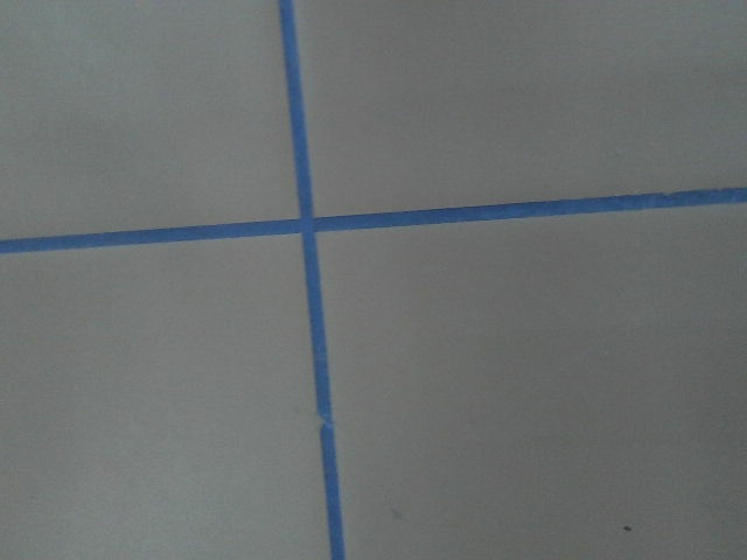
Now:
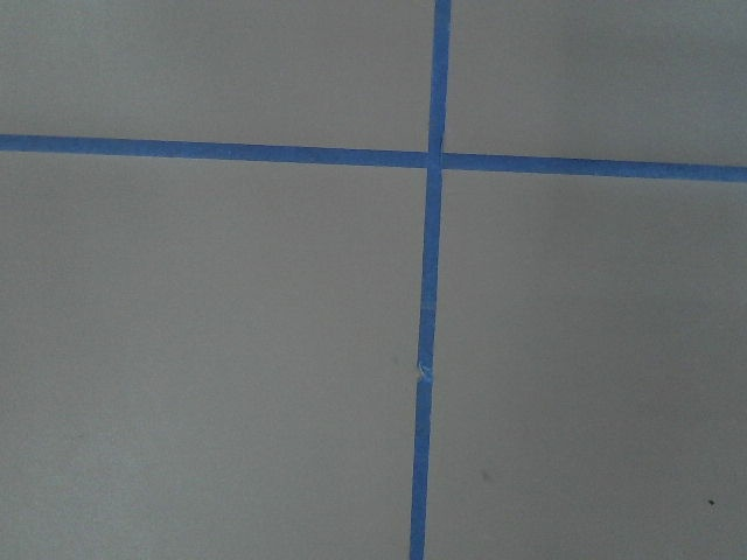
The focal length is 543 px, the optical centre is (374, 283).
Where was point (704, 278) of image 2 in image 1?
[579, 304]
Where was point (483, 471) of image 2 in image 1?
[392, 509]
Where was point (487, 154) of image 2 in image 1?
[354, 214]
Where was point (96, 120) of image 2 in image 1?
[16, 228]
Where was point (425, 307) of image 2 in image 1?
[317, 360]
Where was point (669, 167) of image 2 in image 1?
[528, 204]
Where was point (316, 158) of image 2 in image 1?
[203, 237]
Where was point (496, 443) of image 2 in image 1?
[401, 481]
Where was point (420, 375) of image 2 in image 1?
[322, 422]
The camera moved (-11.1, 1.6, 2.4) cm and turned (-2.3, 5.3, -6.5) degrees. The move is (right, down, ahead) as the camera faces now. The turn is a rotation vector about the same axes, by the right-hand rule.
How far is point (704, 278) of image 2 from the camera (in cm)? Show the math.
Match in image 1: (579, 304)
Lens distortion: small
Corrected for the turn = (579, 304) rotated by (2.3, -5.3, 6.5) degrees = (521, 301)
Disparity in x = 521 − 704 = -183 px
Pixels from centre = 521 − 374 = 147 px
Depth = (focal length × move right − pixels from centre × move ahead) ÷ disparity = (543 × (-11.1) − 147 × 2.4) ÷ (-183) = (-6027.3 − 352.8) ÷ (-183) = -6380.1 ÷ (-183) = 34.9 cm
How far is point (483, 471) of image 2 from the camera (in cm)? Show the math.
Match in image 1: (392, 509)
Lens distortion: small
Corrected for the turn = (392, 509) rotated by (2.3, -5.3, 6.5) degrees = (318, 482)
Disparity in x = 318 − 483 = -165 px
Pixels from centre = 318 − 374 = -56 px
Depth = (focal length × move right − pixels from centre × move ahead) ÷ disparity = (543 × (-11.1) − (-56) × 2.4) ÷ (-165) = (-6027.3 − (-134.4)) ÷ (-165) = -5892.9 ÷ (-165) = 35.7 cm
